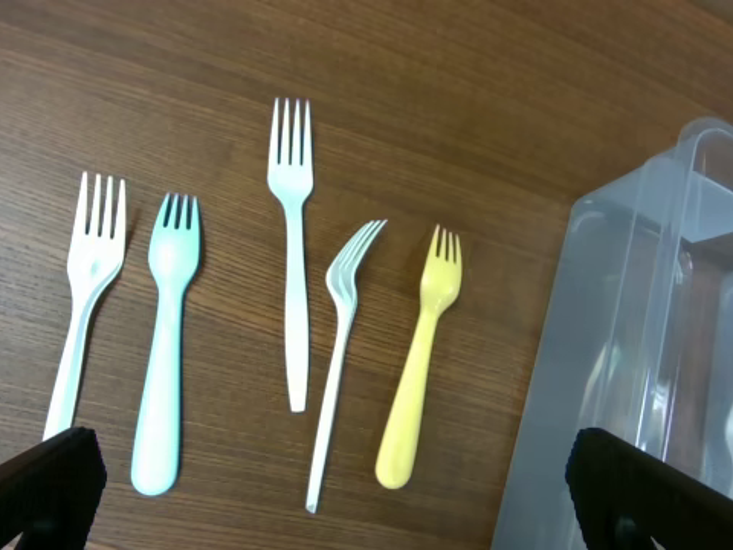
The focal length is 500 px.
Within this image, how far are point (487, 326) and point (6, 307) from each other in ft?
0.894

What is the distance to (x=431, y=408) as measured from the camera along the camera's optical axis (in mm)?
301

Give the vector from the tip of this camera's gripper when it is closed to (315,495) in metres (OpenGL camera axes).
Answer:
(-0.022, -0.086, -0.173)

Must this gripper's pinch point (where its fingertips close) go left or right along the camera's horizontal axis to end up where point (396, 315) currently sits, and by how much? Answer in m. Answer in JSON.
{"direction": "right", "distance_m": 0.024}

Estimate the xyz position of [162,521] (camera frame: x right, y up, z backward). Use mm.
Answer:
(-103, -125, -243)

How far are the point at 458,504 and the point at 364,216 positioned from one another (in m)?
0.182

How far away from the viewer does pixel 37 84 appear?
10.28 inches

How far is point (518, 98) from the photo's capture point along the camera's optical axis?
36.6 cm

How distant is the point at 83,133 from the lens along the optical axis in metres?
0.264

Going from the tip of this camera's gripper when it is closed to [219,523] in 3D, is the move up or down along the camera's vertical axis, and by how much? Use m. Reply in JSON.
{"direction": "down", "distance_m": 0.095}

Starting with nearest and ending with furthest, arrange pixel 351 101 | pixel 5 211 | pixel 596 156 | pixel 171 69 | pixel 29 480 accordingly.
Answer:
pixel 29 480 < pixel 5 211 < pixel 171 69 < pixel 351 101 < pixel 596 156

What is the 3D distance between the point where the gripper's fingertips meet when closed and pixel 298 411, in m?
0.188

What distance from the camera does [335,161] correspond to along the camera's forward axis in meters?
0.310

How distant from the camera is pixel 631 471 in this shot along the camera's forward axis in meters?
0.078

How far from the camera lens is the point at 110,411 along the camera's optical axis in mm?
244

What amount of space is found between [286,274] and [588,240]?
197 millimetres

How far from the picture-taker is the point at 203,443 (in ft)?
0.840

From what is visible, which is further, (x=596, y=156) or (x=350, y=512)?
(x=596, y=156)

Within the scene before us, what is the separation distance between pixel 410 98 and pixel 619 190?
5.75 inches

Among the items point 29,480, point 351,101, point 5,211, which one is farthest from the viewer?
point 351,101

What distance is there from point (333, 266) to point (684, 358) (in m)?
0.269

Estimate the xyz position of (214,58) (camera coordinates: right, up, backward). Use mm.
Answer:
(-93, 132, -297)

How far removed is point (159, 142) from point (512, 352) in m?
0.251

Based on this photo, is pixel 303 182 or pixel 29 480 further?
pixel 303 182

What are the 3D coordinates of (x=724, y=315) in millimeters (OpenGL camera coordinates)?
(272, -31, -388)

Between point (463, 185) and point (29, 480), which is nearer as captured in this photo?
point (29, 480)

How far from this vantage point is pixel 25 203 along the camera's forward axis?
0.248 m
